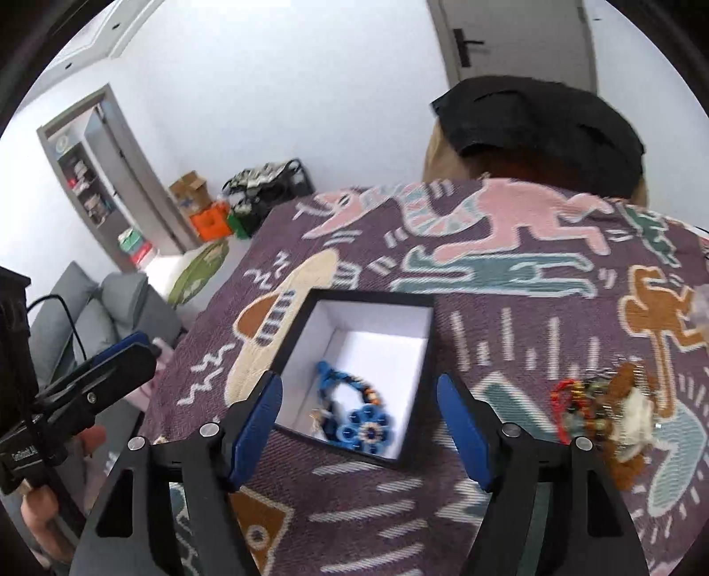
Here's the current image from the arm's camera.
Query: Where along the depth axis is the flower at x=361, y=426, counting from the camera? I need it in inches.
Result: It's about 7.1 inches away.
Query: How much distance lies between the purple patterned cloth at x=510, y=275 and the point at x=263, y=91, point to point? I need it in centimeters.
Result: approx 184.2 centimeters
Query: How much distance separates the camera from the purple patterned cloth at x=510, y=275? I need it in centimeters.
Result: The purple patterned cloth at x=510, y=275 sits about 25.1 centimeters away.
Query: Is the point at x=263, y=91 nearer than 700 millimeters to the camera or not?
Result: no
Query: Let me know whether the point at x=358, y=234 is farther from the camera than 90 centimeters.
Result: no
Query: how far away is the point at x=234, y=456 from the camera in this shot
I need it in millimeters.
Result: Approximately 65 millimeters.
